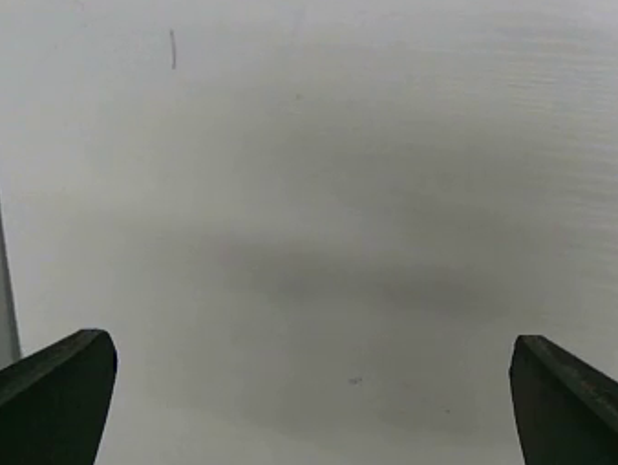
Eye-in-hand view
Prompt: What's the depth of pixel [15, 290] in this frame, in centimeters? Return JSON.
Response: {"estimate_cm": 31.4}

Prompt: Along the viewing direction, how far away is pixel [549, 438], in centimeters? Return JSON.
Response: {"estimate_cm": 11.9}

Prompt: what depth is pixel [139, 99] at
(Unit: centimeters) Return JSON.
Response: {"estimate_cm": 26.5}

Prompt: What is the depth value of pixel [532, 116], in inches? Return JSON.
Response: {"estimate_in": 9.0}

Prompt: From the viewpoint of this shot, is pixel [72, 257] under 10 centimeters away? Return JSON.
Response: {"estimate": false}

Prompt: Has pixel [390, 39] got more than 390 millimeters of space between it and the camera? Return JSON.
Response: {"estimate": false}

